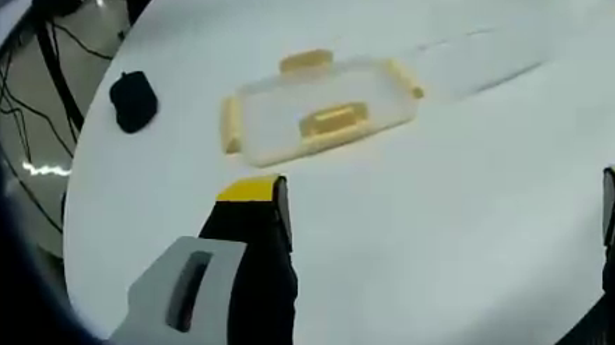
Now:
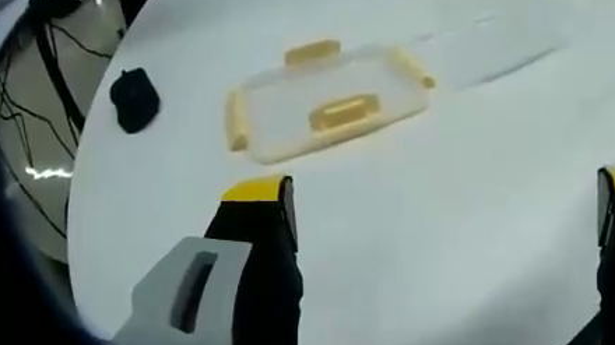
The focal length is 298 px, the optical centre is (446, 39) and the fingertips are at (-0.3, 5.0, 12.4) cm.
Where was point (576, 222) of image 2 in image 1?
[572, 231]
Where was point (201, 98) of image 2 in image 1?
[198, 102]
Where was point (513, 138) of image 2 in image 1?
[505, 148]
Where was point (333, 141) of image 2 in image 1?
[324, 147]
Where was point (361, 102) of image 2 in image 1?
[350, 110]
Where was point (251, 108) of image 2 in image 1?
[246, 112]
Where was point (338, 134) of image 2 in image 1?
[329, 140]
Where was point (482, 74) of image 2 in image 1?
[474, 85]
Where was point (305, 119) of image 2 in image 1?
[296, 125]
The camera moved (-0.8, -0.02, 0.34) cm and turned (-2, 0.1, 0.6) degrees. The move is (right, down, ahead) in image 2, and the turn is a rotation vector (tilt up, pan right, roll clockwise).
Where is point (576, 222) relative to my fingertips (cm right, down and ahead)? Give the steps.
Match in image 1: (572, 231)
Lens distortion: too large to triangulate
Estimated depth ≈ 17.6 cm
Right of the camera ≈ 9.8 cm
Down from the camera ≈ 13.8 cm
Offset = (right, down, depth) − fingertips = (9.8, 13.8, 17.6) − (-0.3, 5.0, 12.4) = (10.1, 8.8, 5.2) cm
Between the fingers? no
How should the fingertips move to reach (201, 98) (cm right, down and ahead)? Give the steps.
Match in image 1: (198, 102)
Lens distortion: too large to triangulate
Estimated depth ≈ 22.5 cm
Right of the camera ≈ -25.2 cm
Down from the camera ≈ 6.1 cm
Offset = (right, down, depth) − fingertips = (-25.2, 6.1, 22.5) − (-0.3, 5.0, 12.4) = (-24.9, 1.1, 10.1) cm
Between the fingers? no
